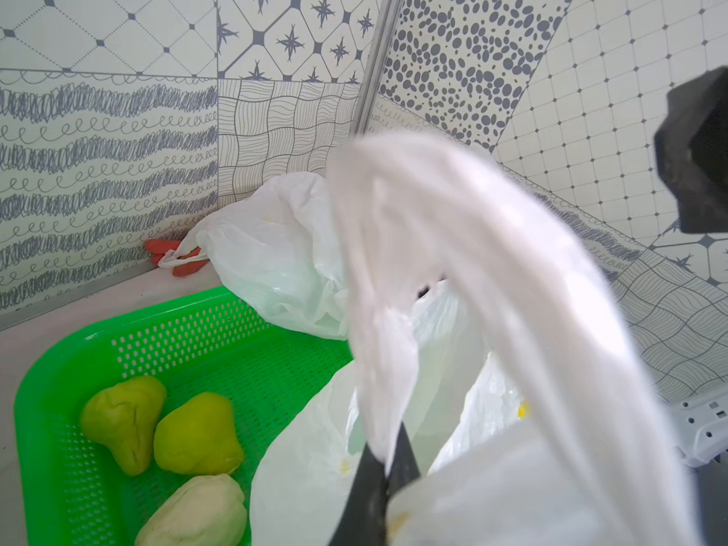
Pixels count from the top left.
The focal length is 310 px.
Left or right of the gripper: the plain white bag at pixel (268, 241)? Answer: Left.
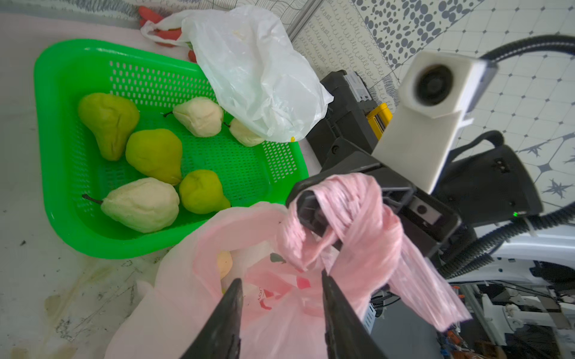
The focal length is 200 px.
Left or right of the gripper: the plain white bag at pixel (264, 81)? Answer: Left.
